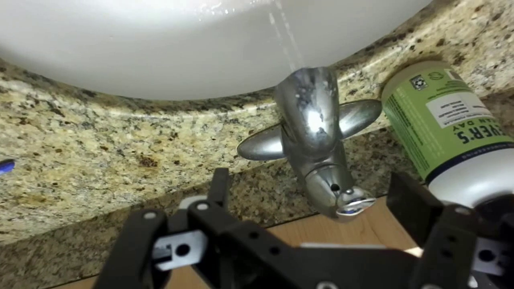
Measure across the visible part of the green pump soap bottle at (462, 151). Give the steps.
Physical size ≈ 12.6 cm
Endpoints: (410, 65), (492, 199)
Size in pixels = √((492 - 410)² + (199 - 65)²) = 157 px
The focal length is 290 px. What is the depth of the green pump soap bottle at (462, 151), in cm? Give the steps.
Depth = focal length × physical size / size in pixels = 290 × 12.6 / 157 = 23.3 cm
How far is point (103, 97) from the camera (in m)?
0.26
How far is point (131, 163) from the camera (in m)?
0.32
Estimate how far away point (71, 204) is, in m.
0.37
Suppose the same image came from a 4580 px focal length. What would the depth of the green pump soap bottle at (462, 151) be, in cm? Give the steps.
Depth = focal length × physical size / size in pixels = 4580 × 12.6 / 157 = 367.6 cm
